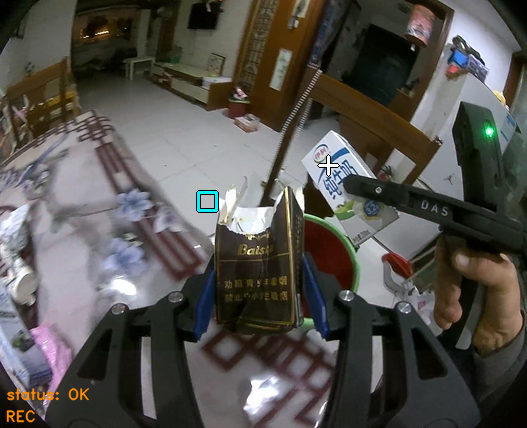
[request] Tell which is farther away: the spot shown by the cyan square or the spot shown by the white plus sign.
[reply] The spot shown by the cyan square is the farther one.
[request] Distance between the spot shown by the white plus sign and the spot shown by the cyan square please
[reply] ~45.9 in
